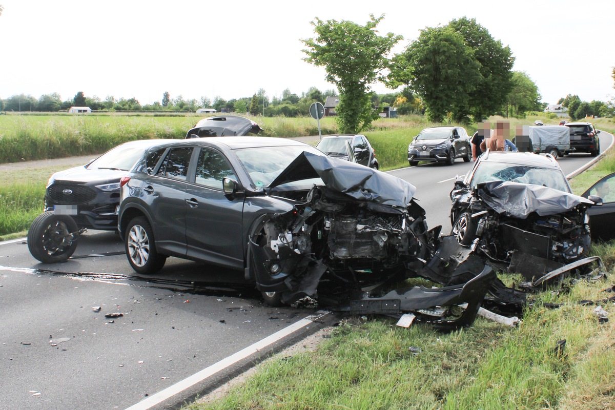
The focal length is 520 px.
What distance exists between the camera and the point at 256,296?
591cm

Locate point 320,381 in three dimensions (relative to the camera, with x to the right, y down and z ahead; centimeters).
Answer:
(9, 122, 357)

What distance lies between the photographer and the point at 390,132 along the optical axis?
3378 cm

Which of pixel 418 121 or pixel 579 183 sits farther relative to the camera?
pixel 418 121

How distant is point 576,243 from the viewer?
19.9 ft

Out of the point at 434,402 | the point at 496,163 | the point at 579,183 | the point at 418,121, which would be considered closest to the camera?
the point at 434,402

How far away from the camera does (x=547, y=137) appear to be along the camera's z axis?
29.1 metres

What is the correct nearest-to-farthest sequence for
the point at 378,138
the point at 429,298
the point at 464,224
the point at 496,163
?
1. the point at 429,298
2. the point at 464,224
3. the point at 496,163
4. the point at 378,138

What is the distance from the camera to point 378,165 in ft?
82.0

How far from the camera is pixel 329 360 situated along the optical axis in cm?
396

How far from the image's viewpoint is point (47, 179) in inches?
639

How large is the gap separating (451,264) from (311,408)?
2.75 meters

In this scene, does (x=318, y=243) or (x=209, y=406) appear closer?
(x=209, y=406)

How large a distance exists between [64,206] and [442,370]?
6784 millimetres

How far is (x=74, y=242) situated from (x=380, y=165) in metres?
19.1

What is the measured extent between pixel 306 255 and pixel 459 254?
169cm

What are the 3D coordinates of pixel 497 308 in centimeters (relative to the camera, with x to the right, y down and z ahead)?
(184, 100, 500)

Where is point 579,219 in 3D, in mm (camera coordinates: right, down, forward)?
(3202, 172, 6086)

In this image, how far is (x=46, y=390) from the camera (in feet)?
12.5

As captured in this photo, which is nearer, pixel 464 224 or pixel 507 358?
pixel 507 358

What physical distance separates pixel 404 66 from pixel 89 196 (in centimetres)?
2183

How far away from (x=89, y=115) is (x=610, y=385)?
31.3m

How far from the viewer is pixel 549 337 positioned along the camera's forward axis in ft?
13.4
